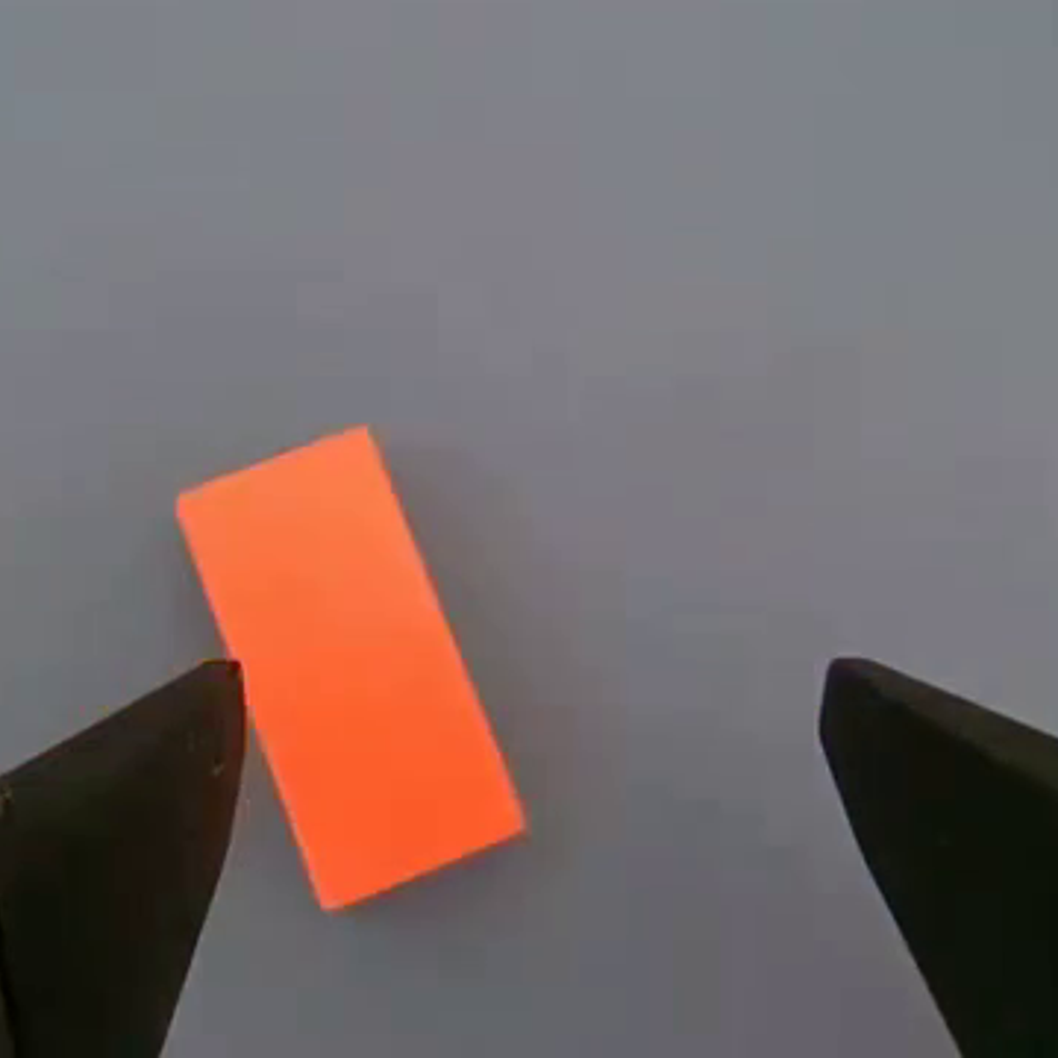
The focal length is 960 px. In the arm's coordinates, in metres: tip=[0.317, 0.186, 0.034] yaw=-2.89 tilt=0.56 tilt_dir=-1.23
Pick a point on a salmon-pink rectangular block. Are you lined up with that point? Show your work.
Salmon-pink rectangular block: pixel (354, 668)
Going straight down, the gripper lands at: (522, 705)
Offset right in the image ~ -0.023 m
Offset up in the image ~ 0.004 m
Image right, in the arm's axes = (cos(yaw), sin(yaw)) = (cos(-2.89), sin(-2.89)) = (-0.969, -0.249)
Image up, in the arm's axes = (-sin(yaw), cos(yaw)) = (0.249, -0.969)
Move = offset right * image right + offset up * image up = -0.023 * (-0.969, -0.249) + 0.004 * (0.249, -0.969) = (0.023, 0.002) m
New position = tip + move = (0.317, 0.186) + (0.023, 0.002) = (0.340, 0.188) m
Distance to move = sqrt(0.023**2 + 0.002**2) = 0.023 m
Lined up (within 0.02 m)? 0.023 >= 0.02, so no
